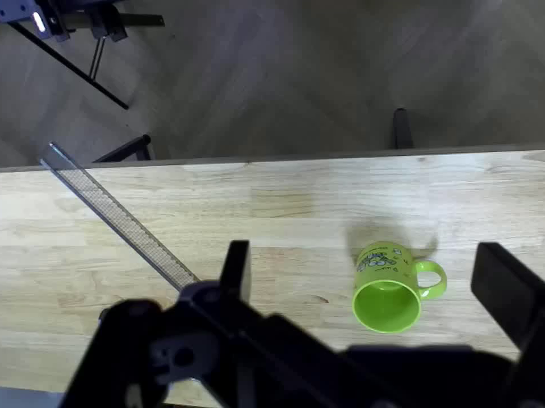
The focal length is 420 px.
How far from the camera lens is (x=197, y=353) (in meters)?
0.12

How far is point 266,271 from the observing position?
66.0 centimetres

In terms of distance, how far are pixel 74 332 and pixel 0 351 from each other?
220 mm

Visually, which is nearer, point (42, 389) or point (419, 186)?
point (419, 186)

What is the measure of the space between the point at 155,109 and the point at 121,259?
0.76 m

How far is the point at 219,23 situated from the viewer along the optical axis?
3.905 ft

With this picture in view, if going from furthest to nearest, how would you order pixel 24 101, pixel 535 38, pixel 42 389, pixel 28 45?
pixel 24 101 > pixel 28 45 > pixel 535 38 > pixel 42 389

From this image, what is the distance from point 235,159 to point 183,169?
3.24 inches

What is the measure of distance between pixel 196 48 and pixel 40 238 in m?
0.74

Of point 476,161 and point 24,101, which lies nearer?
point 476,161

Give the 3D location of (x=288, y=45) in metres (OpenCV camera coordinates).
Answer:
(0.046, -0.449, 1.175)

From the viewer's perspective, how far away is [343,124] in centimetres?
123.7

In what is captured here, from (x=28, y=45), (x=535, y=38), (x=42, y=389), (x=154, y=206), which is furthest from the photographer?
(x=28, y=45)

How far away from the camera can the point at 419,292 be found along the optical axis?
1.686ft

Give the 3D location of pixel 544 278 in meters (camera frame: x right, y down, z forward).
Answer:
(0.373, 0.102, 0.558)

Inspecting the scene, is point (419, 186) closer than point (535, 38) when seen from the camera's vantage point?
Yes

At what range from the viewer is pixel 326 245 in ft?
2.02

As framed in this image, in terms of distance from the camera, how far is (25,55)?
1.40 meters

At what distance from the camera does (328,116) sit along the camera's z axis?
1.24 meters

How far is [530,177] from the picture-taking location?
19.88 inches

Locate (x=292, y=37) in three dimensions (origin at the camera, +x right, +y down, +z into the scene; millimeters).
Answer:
(57, -467, 1164)

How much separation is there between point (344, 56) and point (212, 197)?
2.386 feet

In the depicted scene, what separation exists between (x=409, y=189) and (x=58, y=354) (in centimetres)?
77.7
